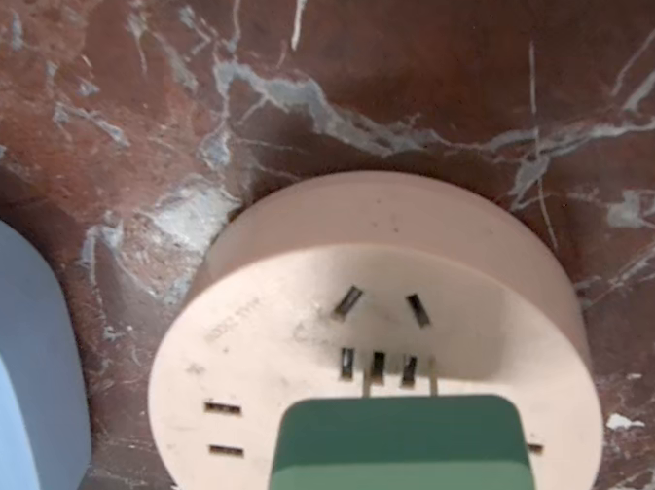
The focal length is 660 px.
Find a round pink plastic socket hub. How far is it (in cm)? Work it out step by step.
Location: (256, 332)
Edge pixels: (152, 368), (589, 350)
Size in the image = sqrt((589 - 152)^2 + (368 - 350)^2) = 437 px
Physical size ≈ 9.0 cm
Depth = focal length * physical size / size in the image = 660 * 9.0 / 437 = 13.6 cm
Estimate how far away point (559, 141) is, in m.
0.14
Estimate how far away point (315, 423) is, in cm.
10.7
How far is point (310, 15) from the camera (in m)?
0.13
